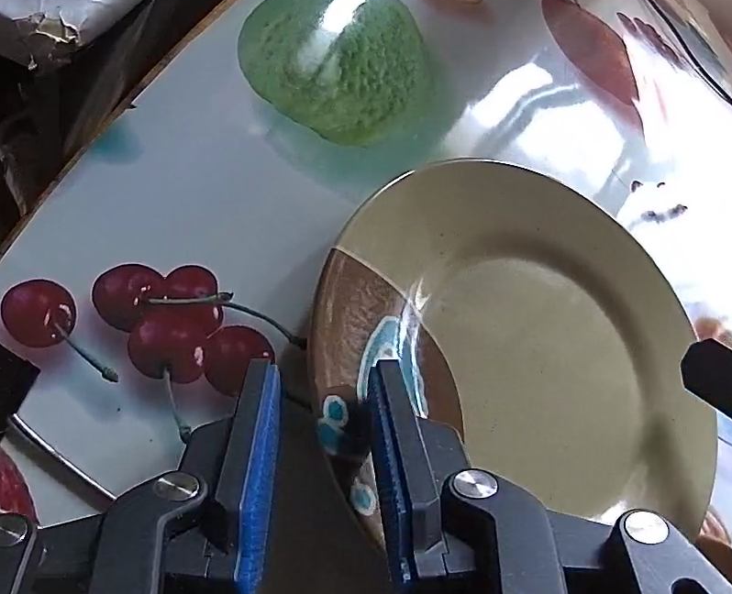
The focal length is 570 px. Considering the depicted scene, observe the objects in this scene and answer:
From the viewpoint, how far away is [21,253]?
122 millimetres

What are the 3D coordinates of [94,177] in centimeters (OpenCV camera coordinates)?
(-7.3, -3.1, 13.7)

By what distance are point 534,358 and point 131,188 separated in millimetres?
122

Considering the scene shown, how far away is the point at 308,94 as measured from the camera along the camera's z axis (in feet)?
0.579

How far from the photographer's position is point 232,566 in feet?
0.227

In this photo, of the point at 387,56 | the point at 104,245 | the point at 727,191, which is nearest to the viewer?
the point at 104,245

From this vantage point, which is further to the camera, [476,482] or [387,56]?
[387,56]

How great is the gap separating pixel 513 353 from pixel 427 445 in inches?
2.73

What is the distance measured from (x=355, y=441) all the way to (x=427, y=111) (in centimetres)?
12.8

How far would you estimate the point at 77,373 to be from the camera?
0.393ft

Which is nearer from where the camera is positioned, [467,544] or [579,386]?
[467,544]

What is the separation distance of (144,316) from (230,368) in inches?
0.98

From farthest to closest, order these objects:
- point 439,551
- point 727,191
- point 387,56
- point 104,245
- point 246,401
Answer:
point 727,191
point 387,56
point 104,245
point 246,401
point 439,551

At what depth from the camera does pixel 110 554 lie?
0.207 feet

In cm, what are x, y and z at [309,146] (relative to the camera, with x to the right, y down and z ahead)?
(-1.7, -4.7, 17.0)

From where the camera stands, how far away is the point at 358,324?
0.443 ft

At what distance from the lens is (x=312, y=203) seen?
0.163 metres

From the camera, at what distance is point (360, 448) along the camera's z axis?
0.122 metres

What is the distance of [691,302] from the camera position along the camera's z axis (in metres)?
0.232

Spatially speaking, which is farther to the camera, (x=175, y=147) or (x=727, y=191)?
(x=727, y=191)

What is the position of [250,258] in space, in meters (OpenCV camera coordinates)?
(-0.031, -0.010, 0.149)

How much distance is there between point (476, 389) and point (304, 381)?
4.5 cm

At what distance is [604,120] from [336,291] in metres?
0.193
